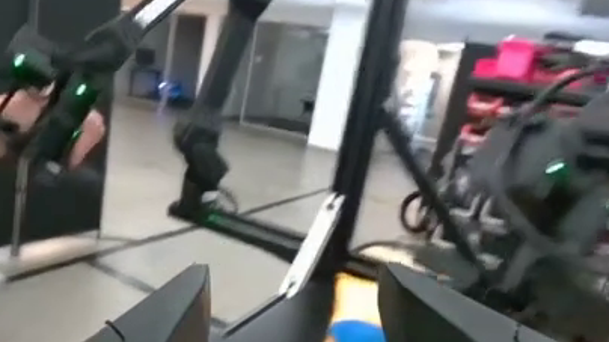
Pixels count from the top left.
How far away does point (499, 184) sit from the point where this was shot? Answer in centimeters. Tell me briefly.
Point (499, 184) is at a depth of 40.3 cm.
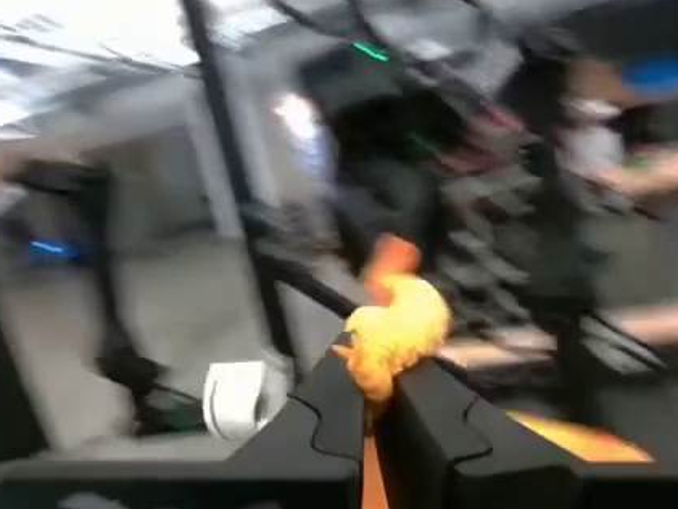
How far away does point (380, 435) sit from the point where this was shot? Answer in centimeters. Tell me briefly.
Point (380, 435) is at a depth of 9.0 cm.
